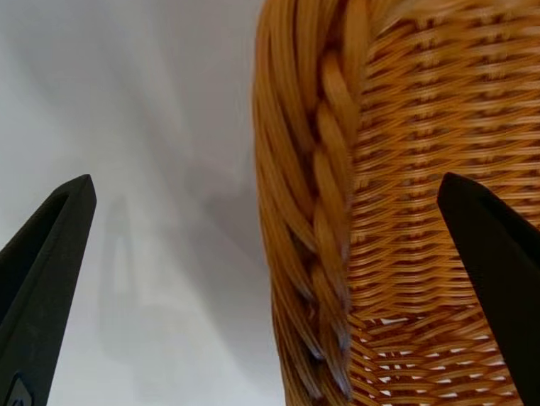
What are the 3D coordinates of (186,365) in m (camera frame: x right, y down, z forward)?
(-0.039, 0.076, 0.212)

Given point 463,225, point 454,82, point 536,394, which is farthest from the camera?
point 454,82

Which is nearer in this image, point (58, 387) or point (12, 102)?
point (12, 102)

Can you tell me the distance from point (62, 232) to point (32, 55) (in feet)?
0.241

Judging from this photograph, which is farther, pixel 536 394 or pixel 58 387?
pixel 58 387

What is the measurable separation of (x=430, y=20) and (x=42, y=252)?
0.136 metres

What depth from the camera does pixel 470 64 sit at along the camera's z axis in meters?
0.162

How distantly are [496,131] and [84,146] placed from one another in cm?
15.0

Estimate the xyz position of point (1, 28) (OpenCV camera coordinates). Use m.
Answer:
(-0.081, -0.053, 0.133)

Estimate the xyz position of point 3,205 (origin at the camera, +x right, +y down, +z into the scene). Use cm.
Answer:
(-9.6, 0.1, 15.8)

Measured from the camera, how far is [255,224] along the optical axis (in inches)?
7.22

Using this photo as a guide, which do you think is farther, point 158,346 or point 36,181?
point 158,346

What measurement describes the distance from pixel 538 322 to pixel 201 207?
118 mm

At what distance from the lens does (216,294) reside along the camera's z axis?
196 mm

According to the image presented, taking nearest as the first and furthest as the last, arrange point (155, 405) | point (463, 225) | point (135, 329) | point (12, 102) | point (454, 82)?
1. point (463, 225)
2. point (12, 102)
3. point (454, 82)
4. point (135, 329)
5. point (155, 405)

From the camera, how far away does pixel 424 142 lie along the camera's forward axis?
0.564ft

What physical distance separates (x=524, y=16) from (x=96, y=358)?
0.213 metres

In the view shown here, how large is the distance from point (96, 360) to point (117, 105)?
117 mm

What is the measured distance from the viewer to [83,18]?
136 millimetres

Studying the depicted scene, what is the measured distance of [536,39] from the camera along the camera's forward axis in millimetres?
161

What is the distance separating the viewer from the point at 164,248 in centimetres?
18.0

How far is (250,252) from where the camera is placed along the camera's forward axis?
0.189 m

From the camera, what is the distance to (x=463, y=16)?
0.505ft
